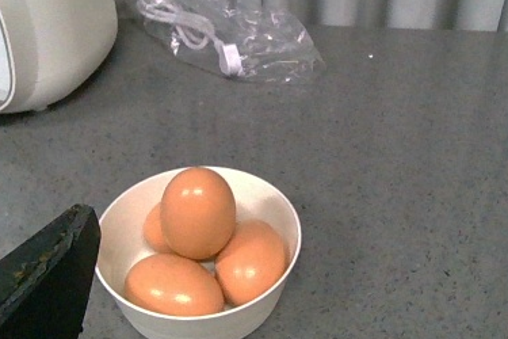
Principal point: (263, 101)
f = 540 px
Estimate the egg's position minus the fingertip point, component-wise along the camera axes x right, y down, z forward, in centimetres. (-4.4, 3.8, 19.7)
